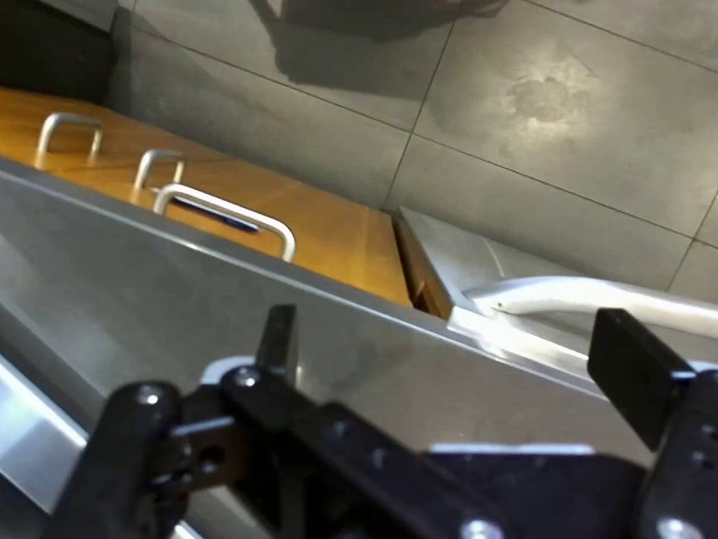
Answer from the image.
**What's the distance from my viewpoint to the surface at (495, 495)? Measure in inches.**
3.2 in.

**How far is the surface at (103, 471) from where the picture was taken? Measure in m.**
0.086 m.

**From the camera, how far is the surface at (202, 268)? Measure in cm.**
28.6 cm.

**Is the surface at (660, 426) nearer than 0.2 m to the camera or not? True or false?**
True.

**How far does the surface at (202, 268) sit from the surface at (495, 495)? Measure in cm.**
23.2 cm.

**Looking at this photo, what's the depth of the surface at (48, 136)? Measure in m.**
0.492 m.

